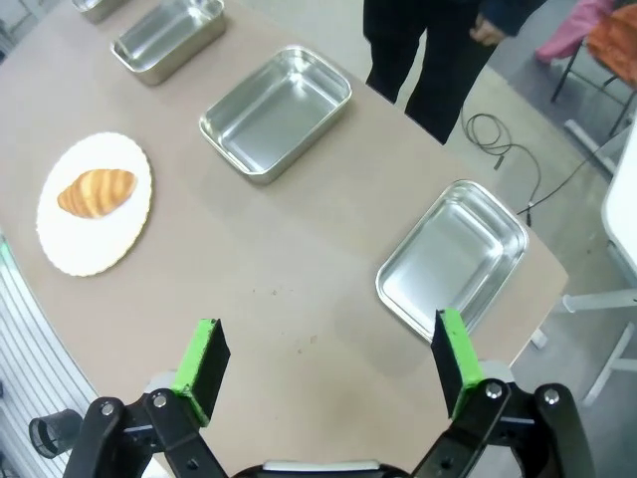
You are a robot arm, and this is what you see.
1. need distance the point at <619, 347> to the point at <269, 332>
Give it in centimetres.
167.7
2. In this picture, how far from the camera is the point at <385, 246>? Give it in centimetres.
44.8
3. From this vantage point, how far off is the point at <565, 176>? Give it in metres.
1.411
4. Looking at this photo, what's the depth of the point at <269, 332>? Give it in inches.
16.9
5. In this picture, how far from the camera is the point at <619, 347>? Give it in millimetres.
1195
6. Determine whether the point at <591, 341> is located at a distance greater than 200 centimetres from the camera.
No.
